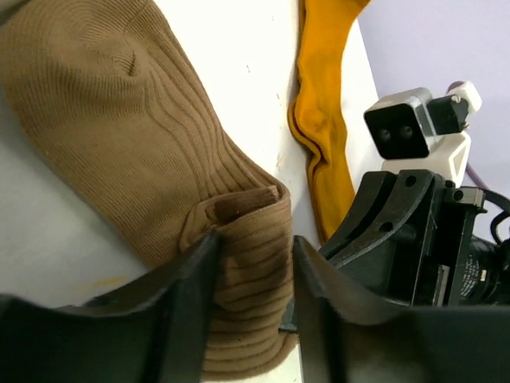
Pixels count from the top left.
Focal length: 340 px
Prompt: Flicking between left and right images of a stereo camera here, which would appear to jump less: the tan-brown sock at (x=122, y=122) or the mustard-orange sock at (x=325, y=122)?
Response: The mustard-orange sock

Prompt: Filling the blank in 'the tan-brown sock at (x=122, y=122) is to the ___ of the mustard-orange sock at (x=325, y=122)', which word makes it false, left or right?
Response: Right

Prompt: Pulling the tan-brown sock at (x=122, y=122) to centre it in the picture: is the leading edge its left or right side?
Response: Right

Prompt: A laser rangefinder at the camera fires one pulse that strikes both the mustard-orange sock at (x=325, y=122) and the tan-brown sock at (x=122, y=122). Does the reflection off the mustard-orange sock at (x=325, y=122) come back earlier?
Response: No

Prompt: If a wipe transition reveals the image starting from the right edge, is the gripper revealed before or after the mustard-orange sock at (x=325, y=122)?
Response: After

